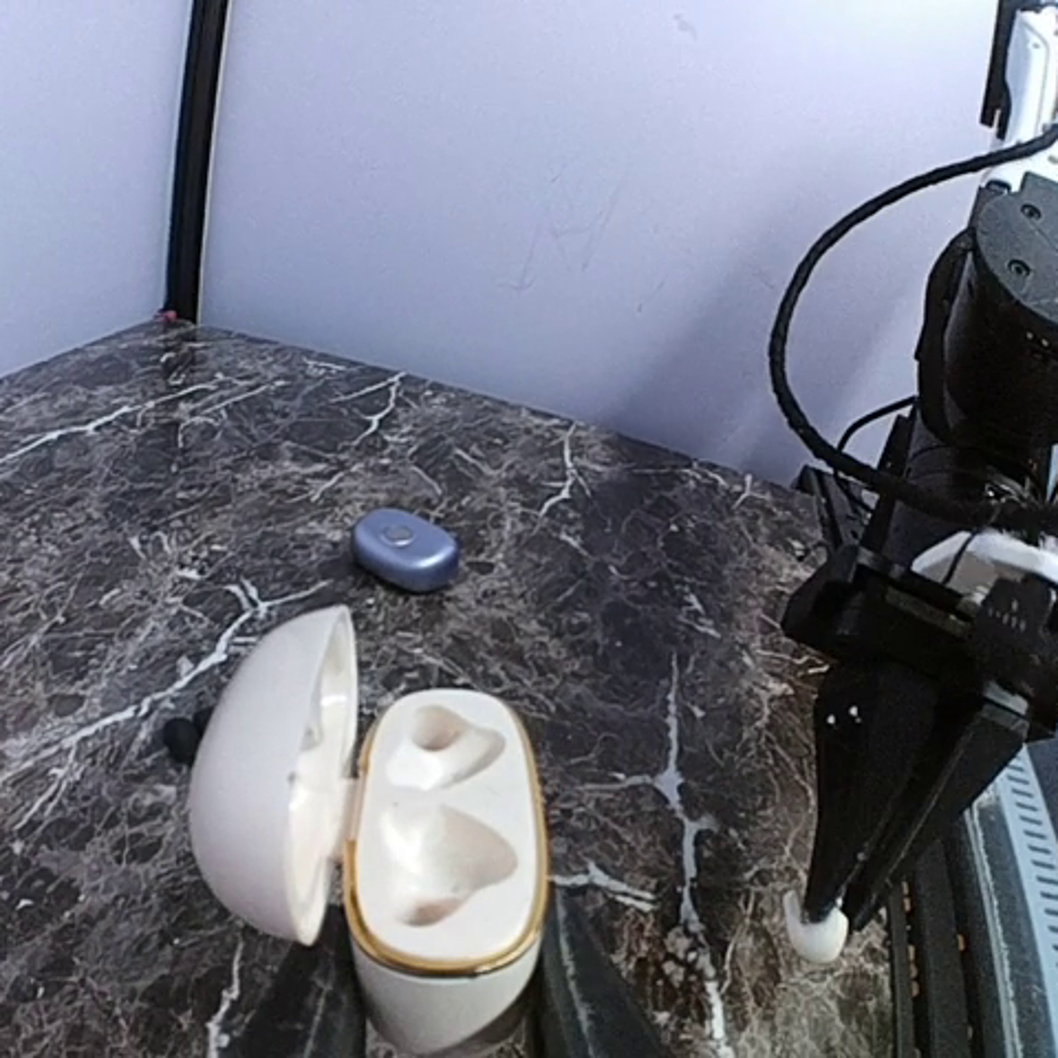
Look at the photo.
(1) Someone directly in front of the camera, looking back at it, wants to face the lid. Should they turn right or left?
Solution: right
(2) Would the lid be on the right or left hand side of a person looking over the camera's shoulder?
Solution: left
